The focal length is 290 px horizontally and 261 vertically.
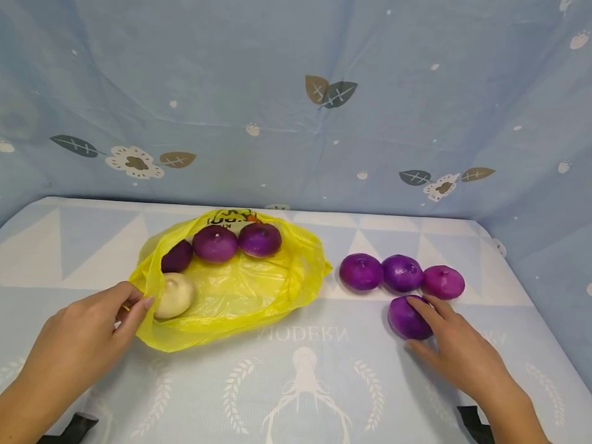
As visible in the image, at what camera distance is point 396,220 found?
27.46 inches

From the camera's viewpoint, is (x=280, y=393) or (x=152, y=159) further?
(x=152, y=159)

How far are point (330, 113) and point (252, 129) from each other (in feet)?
0.424

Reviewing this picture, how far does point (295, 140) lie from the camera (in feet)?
1.662

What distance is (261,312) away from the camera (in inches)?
18.66

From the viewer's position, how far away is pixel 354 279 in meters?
0.518

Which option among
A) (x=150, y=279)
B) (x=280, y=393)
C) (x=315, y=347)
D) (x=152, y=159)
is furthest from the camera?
(x=152, y=159)

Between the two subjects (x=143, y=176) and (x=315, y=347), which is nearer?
(x=315, y=347)

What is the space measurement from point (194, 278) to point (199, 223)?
131 mm

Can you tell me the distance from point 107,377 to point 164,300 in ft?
0.420

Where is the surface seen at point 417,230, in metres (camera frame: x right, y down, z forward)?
(0.283, 0.022, 0.684)

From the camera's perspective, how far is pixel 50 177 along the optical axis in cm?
54.4

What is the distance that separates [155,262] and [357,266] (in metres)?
0.325

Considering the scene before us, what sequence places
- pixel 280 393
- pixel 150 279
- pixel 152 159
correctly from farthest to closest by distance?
1. pixel 152 159
2. pixel 280 393
3. pixel 150 279

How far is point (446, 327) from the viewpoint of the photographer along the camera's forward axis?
16.23 inches

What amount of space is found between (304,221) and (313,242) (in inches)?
5.96

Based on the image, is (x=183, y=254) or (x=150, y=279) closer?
(x=150, y=279)

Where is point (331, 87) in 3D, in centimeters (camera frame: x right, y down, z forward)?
(5.3, -22.3, 43.8)

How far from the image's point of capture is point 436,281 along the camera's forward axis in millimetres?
541

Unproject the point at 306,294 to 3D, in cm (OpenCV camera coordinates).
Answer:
(1.6, 12.4, 45.1)

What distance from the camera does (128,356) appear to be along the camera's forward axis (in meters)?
0.413

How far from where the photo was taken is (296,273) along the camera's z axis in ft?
1.708

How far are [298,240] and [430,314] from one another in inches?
9.25
